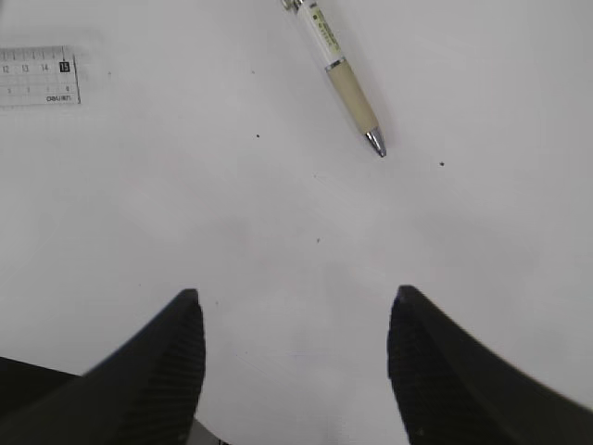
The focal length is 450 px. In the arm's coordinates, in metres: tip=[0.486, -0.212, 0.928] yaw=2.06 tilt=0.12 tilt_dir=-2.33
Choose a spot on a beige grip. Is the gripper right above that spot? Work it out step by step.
Beige grip: at (343, 76)
Where the gripper would land: (298, 175)
Gap right in the image ~ 0.021 m
Gap up in the image ~ 0.053 m
Image right, in the arm's axes = (cos(yaw), sin(yaw)) = (cos(2.06), sin(2.06)) = (-0.470, 0.883)
Image up, in the arm's axes = (-sin(yaw), cos(yaw)) = (-0.883, -0.470)
Move = gap right * image right + gap up * image up = 0.021 * (-0.470, 0.883) + 0.053 * (-0.883, -0.470) = (-0.057, -0.006) m
New position = tip + move = (0.486, -0.212) + (-0.057, -0.006) = (0.429, -0.218) m
Length of the move = sqrt((-0.057)**2 + (-0.006)**2) = 0.057 m
Lined up (within 0.02 m)? 0.057 >= 0.02, so no
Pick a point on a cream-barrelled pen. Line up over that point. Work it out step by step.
Cream-barrelled pen: at (309, 14)
Where the gripper would land: (298, 175)
Gap right in the image ~ 0.004 m
Gap up in the image ~ 0.083 m
Image right, in the arm's axes = (cos(yaw), sin(yaw)) = (cos(2.06), sin(2.06)) = (-0.470, 0.883)
Image up, in the arm's axes = (-sin(yaw), cos(yaw)) = (-0.883, -0.470)
Move = gap right * image right + gap up * image up = 0.004 * (-0.470, 0.883) + 0.083 * (-0.883, -0.470) = (-0.075, -0.035) m
New position = tip + move = (0.486, -0.212) + (-0.075, -0.035) = (0.411, -0.247) m
Length of the move = sqrt((-0.075)**2 + (-0.035)**2) = 0.083 m
Lined up already (within 0.02 m)? 0.083 >= 0.02, so no
